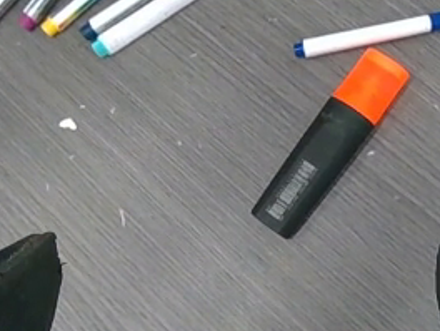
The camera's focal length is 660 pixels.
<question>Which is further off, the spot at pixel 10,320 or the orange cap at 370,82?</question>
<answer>orange cap at 370,82</answer>
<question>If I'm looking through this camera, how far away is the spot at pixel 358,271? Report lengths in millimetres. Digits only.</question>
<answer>324</answer>
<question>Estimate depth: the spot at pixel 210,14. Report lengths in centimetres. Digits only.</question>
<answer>37.5</answer>
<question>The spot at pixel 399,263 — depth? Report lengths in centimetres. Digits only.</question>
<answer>32.1</answer>
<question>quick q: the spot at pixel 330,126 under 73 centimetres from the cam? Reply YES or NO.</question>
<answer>YES</answer>
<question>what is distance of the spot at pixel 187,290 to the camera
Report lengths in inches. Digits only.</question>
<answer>13.5</answer>
